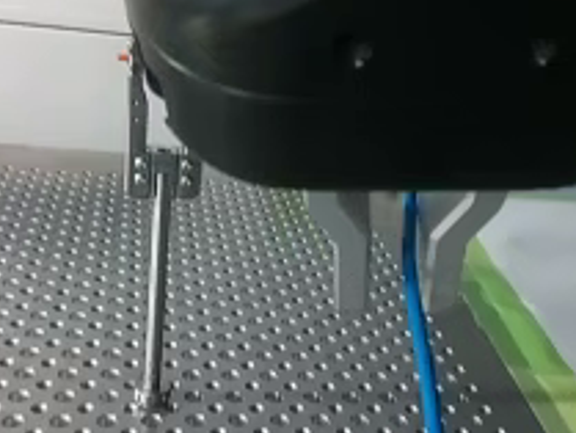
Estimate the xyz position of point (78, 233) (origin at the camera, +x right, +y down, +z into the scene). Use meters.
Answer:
(-0.144, 0.012, 0.585)

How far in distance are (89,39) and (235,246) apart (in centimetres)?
66.8

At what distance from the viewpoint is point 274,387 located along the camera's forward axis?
1.394 feet

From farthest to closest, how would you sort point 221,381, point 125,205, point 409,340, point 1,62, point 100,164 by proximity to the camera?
1. point 1,62
2. point 100,164
3. point 125,205
4. point 409,340
5. point 221,381

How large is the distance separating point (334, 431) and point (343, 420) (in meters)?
0.010

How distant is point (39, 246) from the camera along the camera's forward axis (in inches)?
21.83

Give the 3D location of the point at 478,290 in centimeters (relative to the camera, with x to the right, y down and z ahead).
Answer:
(13.1, 5.1, 56.9)

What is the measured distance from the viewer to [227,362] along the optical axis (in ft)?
1.448

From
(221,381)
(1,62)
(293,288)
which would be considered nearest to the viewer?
(221,381)

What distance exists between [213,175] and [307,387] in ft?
1.123

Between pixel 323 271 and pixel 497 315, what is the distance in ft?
0.395

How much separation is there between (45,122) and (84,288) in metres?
0.728

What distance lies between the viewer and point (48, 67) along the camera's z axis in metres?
1.166

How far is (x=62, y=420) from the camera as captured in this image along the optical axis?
1.255ft

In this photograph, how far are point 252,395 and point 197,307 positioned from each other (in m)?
0.098

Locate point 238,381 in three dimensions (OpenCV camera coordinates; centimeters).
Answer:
(-2.5, 8.4, 42.5)

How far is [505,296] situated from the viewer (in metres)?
0.568

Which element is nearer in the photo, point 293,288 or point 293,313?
point 293,313

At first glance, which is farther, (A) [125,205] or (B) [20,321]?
(A) [125,205]

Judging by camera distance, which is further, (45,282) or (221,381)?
(45,282)

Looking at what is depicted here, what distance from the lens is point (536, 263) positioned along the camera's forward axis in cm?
63.9

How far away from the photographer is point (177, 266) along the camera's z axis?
551 mm

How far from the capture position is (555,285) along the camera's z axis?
606 millimetres
